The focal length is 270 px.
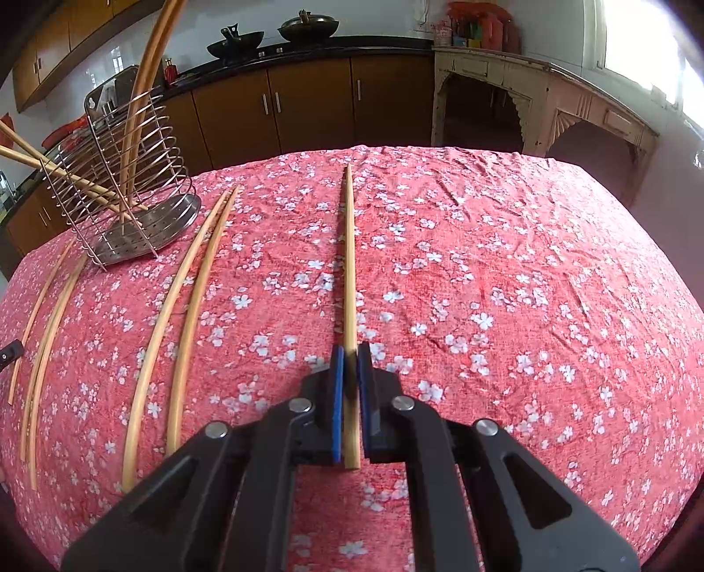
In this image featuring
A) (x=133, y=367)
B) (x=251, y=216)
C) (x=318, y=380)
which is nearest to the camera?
(x=318, y=380)

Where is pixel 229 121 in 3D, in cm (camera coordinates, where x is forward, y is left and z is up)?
(100.8, 57.4, 78.3)

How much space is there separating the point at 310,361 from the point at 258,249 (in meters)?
0.097

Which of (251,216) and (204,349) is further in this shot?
(251,216)

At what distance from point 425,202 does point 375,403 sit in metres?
0.183

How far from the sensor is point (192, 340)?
0.443 ft

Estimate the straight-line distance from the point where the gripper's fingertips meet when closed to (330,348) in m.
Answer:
0.013

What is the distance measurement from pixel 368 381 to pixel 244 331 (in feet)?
0.265

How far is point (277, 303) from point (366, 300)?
0.169 feet

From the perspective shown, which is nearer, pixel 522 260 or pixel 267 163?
pixel 522 260

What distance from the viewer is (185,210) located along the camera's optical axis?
205 millimetres

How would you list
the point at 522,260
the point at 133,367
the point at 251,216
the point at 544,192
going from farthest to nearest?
the point at 544,192, the point at 251,216, the point at 522,260, the point at 133,367

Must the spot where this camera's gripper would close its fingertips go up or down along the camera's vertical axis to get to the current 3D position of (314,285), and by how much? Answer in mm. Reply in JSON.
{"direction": "up", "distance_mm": 38}

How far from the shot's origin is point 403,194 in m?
0.225

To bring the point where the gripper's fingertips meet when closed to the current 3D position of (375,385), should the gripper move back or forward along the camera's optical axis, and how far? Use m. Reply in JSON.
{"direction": "back", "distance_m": 0.038}

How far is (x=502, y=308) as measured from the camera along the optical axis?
5.64 inches

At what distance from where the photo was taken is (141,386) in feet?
0.364

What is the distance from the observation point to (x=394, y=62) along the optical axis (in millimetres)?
905

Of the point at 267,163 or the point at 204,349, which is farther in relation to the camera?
the point at 267,163

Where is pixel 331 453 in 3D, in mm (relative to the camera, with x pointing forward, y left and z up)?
(65, 5, -46)

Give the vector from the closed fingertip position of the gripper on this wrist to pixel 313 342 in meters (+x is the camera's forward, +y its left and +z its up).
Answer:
(0.006, 0.020, 0.008)

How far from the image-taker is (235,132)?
41.76 inches

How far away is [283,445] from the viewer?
0.201 ft

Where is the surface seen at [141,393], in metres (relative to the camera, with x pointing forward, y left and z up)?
(0.109, 0.117, -0.059)

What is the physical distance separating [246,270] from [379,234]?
0.314ft

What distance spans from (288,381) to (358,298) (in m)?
0.060

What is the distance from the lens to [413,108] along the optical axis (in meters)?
1.099
